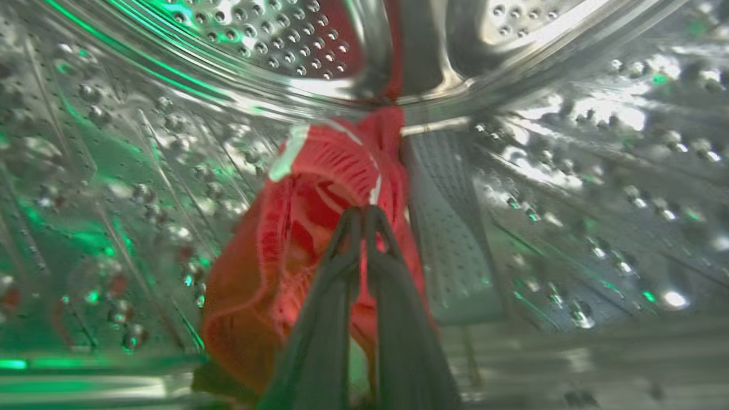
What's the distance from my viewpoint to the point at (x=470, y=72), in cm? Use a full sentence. Relative to the camera, the point at (x=470, y=72) sits at a depth of 29.2cm.
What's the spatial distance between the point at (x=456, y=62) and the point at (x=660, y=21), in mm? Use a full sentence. A straight line from the point at (x=456, y=62) to the point at (x=660, y=21) would be 165mm long.
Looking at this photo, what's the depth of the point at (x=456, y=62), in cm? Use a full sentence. The range from the camera to the point at (x=456, y=62) is 28.2cm.
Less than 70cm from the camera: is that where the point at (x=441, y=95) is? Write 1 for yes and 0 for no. 1
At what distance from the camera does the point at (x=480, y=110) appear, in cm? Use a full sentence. The point at (x=480, y=110) lies at roughly 29.9cm from the camera.
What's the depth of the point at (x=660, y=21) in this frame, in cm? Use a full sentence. In this image, the depth of the point at (x=660, y=21) is roughly 22.1cm.
